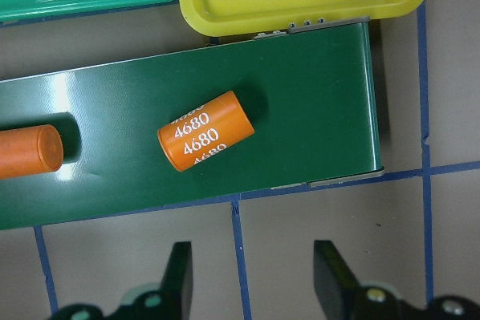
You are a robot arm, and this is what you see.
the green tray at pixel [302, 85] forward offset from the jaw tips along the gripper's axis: 22 cm
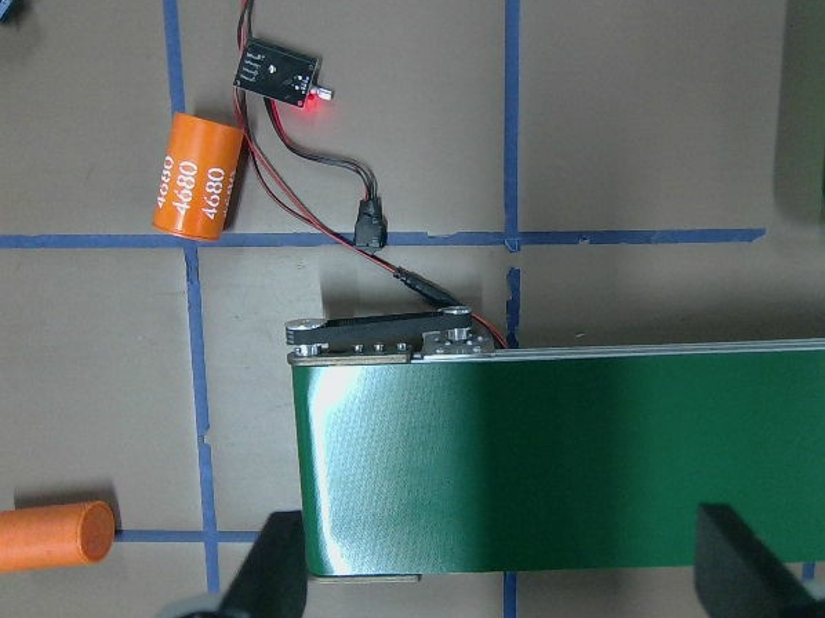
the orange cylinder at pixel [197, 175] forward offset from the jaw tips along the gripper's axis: 28 cm
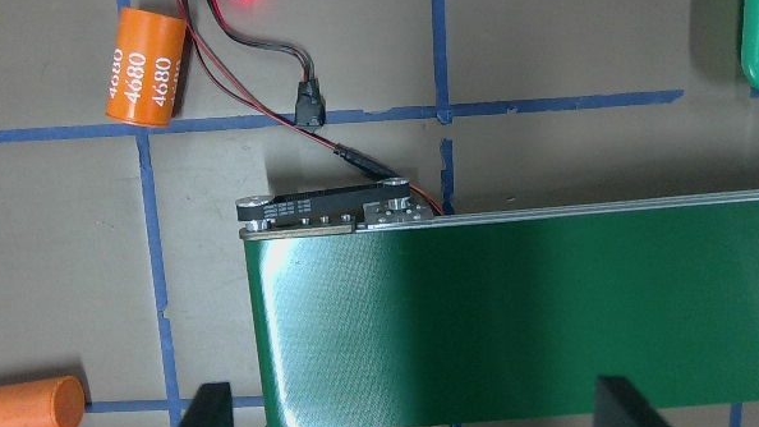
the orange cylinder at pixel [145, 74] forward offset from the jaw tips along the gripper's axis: 27 cm
